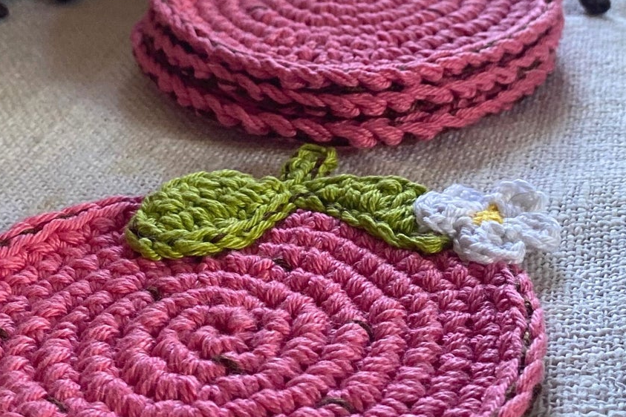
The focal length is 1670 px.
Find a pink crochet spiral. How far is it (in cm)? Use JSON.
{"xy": [199, 406], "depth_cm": 31.7}
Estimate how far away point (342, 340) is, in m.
0.331
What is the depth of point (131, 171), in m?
0.397
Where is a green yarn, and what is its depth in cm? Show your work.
Pixel: (268, 205)
Edge pixels: (132, 217), (425, 188)
Size in pixels = sqrt((425 - 132)^2 + (217 - 188)^2) = 294 px
Physical size: about 6.4 cm
Distance = focal length * physical size / size in pixels = 1670 * 6.4 / 294 = 36.4 cm
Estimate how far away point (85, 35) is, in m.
0.460
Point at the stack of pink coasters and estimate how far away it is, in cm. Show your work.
Pixel: (349, 27)
Edge pixels: (134, 31), (558, 27)
Size in pixels = sqrt((558 - 134)^2 + (31 - 27)^2) = 424 px
Physical size: about 10.8 cm
Distance = focal length * physical size / size in pixels = 1670 * 10.8 / 424 = 42.5 cm
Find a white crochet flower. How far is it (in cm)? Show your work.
Pixel: (490, 221)
Edge pixels: (413, 210), (561, 229)
Size in pixels = sqrt((561 - 413)^2 + (229 - 210)^2) = 149 px
Physical size: about 3.2 cm
Distance = focal length * physical size / size in pixels = 1670 * 3.2 / 149 = 35.9 cm
